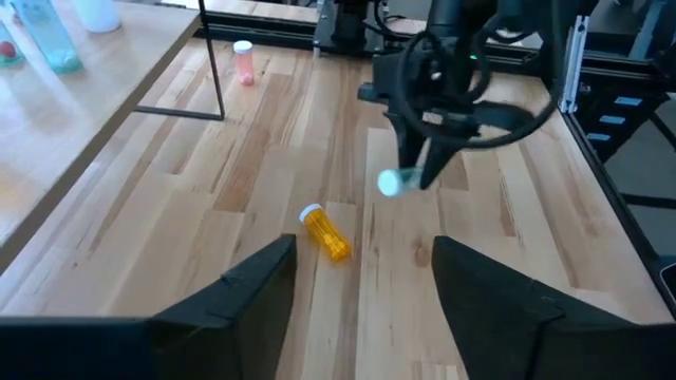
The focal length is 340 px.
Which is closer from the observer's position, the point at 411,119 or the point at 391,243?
the point at 411,119

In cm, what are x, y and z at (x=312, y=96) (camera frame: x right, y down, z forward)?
(-4.3, -14.8, 52.6)

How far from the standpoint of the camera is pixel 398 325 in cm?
30.9

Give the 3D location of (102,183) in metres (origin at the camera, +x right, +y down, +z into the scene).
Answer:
(-0.271, -0.011, 0.388)

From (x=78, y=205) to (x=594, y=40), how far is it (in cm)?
177.8

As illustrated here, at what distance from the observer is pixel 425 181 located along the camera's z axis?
1.019 ft

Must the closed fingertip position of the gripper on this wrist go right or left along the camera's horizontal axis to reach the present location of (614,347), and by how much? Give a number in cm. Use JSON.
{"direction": "right", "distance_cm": 2.7}

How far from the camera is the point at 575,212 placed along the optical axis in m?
0.413

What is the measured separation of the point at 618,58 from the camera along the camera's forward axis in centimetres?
63.5

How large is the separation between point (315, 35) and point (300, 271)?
445 millimetres

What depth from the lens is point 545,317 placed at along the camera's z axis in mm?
60

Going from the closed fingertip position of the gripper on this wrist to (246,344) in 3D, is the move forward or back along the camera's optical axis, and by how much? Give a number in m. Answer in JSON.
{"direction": "back", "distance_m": 0.048}

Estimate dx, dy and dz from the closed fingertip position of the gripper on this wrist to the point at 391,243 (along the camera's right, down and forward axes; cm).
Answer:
(4.4, 3.5, 25.6)

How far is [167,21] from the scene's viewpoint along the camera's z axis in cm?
34.7

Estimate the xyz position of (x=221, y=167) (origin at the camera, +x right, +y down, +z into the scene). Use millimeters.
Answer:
(-145, -31, 418)

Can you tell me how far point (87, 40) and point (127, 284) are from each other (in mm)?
228

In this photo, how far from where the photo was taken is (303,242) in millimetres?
358

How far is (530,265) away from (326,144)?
0.280m

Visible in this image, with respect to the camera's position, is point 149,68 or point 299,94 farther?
point 299,94

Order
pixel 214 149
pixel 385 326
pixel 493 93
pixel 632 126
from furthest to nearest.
pixel 632 126 → pixel 493 93 → pixel 214 149 → pixel 385 326

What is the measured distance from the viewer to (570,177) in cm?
45.2

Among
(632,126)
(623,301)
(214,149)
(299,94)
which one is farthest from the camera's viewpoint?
(632,126)

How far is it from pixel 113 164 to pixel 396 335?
0.375 meters

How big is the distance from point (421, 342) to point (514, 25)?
28.8 cm

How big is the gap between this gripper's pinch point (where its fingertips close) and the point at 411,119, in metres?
0.187

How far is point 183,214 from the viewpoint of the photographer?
14.50 inches

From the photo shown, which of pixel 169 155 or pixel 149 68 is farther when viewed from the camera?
pixel 169 155
